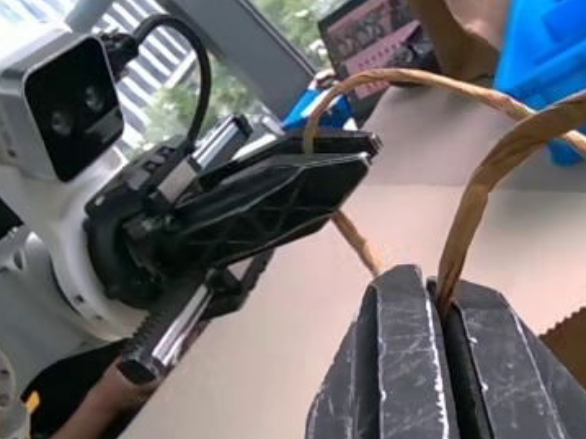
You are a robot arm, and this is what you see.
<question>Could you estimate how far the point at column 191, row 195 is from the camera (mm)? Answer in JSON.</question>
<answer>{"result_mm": 232}</answer>
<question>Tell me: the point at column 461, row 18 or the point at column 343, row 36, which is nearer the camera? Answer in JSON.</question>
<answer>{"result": "point at column 461, row 18"}</answer>
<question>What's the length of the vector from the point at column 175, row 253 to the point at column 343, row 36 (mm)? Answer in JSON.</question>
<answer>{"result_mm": 741}</answer>
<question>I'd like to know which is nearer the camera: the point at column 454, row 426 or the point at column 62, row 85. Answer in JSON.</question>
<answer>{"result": "point at column 454, row 426"}</answer>
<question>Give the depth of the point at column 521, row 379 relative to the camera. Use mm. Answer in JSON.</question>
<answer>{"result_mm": 66}</answer>
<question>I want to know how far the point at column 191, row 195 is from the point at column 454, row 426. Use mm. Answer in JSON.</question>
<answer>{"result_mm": 180}</answer>
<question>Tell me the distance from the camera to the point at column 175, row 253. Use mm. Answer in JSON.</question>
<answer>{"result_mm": 223}</answer>
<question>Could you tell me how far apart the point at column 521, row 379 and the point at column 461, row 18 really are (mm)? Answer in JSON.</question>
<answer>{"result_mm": 625}</answer>
